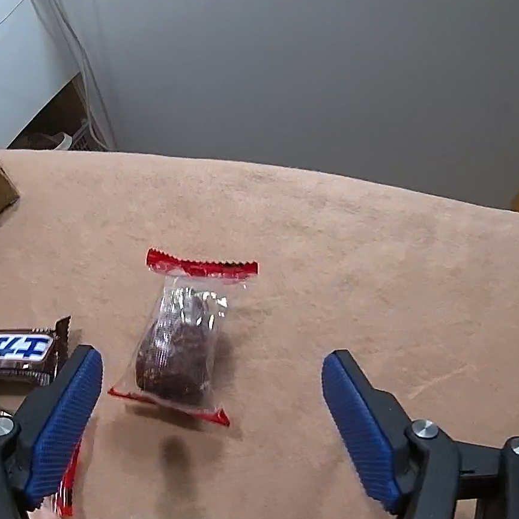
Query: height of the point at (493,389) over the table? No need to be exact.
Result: 0.00 m.
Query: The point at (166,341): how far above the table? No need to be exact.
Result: 0.03 m.
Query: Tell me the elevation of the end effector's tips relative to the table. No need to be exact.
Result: 0.04 m.
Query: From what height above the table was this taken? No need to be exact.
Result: 0.16 m.
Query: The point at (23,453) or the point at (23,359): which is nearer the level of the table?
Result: The point at (23,359).
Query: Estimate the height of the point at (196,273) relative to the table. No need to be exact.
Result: 0.03 m.
